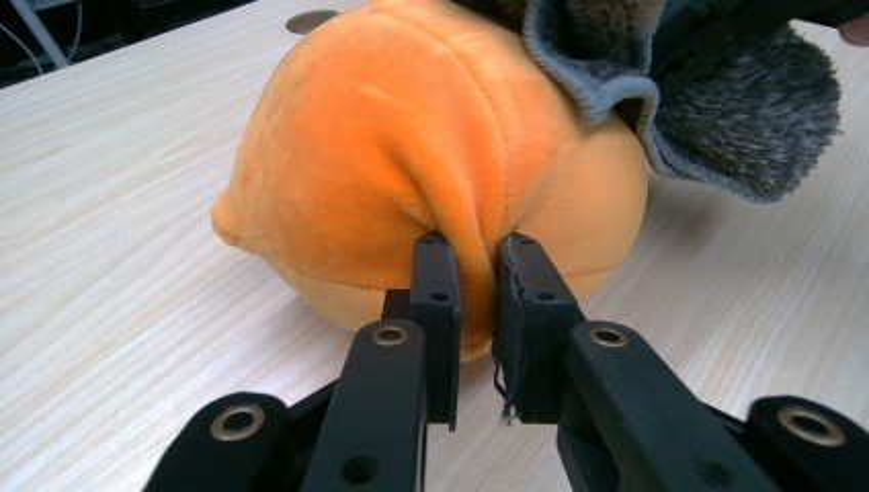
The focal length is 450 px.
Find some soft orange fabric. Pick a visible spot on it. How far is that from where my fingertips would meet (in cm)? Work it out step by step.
Where the fingertips would meet: at (475, 271), depth ≈ 11.2 cm
Soft orange fabric: at (417, 136), depth ≈ 10.1 cm
Ahead = object depth − fingertip depth = 10.1 − 11.2 = -1.1 cm
Right of the fingertips ≈ -1.4 cm
Down from the fingertips ≈ -3.1 cm
Distance = √(ahead² + right² + down²) = √((-1.1)² + (-1.4)² + (-3.1)²) = 3.6 cm
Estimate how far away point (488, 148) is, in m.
0.111
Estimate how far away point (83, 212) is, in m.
0.228
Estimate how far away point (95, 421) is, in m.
0.155
